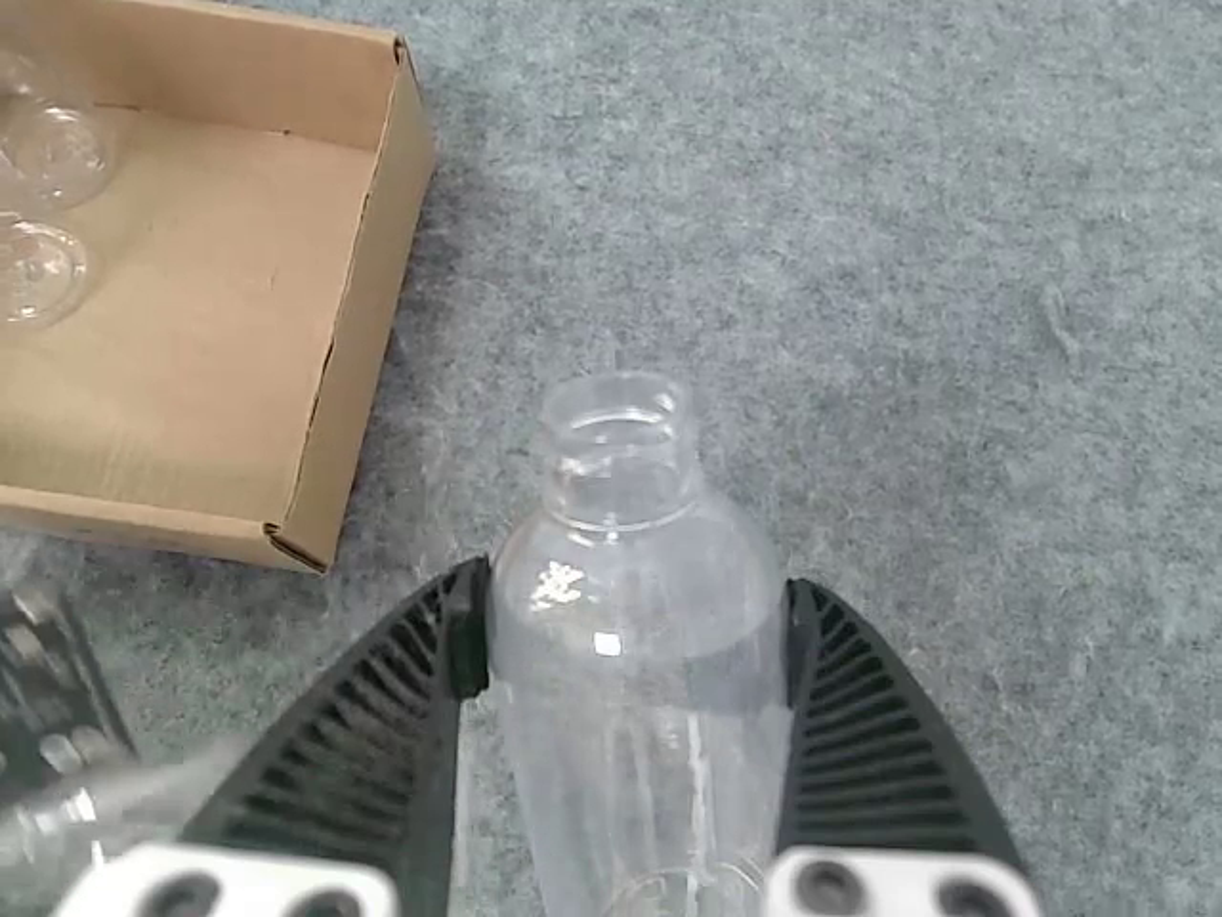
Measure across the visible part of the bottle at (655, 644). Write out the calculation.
True size ~ 4.5 cm
Endpoints: (491, 644), (781, 644)
Size in pixels = 781 - 491 = 290 px
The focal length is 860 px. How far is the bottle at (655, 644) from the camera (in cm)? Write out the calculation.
Depth = focal length * true size / size in pixels = 860 * 4.5 / 290 = 13.3 cm
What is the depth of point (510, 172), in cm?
31.4
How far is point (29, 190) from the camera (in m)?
0.298
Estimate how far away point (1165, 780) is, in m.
0.257
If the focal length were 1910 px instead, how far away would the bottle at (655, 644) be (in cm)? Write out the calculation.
Depth = focal length * true size / size in pixels = 1910 * 4.5 / 290 = 29.6 cm
